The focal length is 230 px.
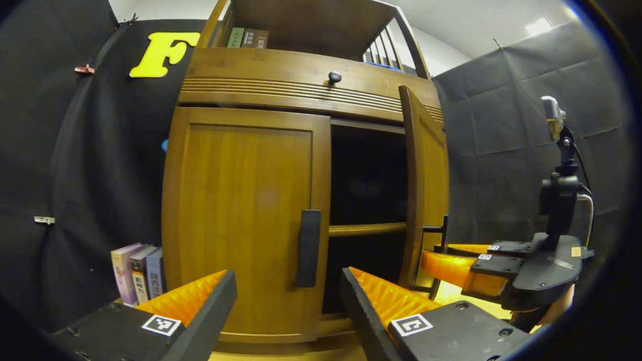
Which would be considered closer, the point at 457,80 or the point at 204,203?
the point at 204,203

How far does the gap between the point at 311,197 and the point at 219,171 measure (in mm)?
163

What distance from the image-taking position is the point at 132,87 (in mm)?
596

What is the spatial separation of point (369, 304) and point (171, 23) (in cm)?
136.2

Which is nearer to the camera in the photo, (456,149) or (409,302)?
(409,302)

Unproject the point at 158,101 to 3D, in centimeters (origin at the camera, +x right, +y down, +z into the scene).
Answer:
(-61.9, -34.2, 65.1)

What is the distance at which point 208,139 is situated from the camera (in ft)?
1.119

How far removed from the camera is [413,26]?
66.91 inches

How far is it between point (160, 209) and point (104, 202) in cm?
24.4

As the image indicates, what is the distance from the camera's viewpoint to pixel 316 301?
38.0 cm

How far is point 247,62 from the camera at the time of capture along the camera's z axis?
37.1 centimetres

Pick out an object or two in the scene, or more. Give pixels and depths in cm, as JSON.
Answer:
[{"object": "small knob", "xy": [334, 77], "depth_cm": 39.1}, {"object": "wooden shoe cabinet", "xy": [290, 84], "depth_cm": 38.8}, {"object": "shelf", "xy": [367, 228], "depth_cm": 41.3}, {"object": "dark vertical handle", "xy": [310, 247], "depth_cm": 34.3}]

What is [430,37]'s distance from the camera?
1758mm

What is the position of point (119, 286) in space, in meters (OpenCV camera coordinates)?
(-0.483, 0.327, 0.334)

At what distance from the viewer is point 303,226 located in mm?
343

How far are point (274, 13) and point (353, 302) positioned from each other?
93.5 cm

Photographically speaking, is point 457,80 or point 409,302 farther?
point 457,80

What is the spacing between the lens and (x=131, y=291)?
1.152 feet
